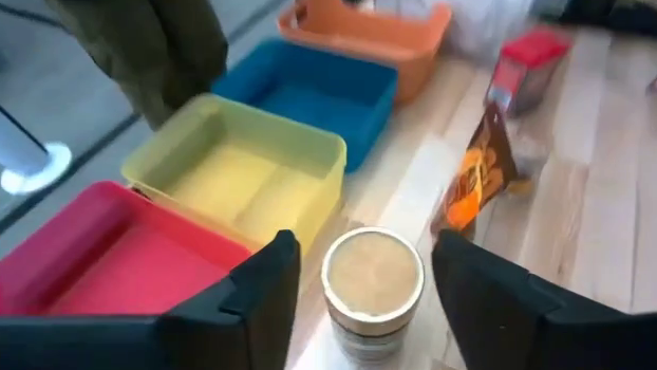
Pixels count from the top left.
For the surface at [106, 260] versus the surface at [496, 326], the deeper object is the surface at [106, 260].
The picture puts the surface at [423, 340] at a depth of 28.3 cm.
The camera depth at the surface at [3, 278] is 28.0 cm.
The nearer to the camera, of the surface at [68, 243] and the surface at [617, 116], is the surface at [68, 243].
The camera depth at the surface at [627, 259] is 30.8 cm.
In the real scene, the surface at [106, 260] and the surface at [68, 243] are separated by 4.0 cm, point to point.
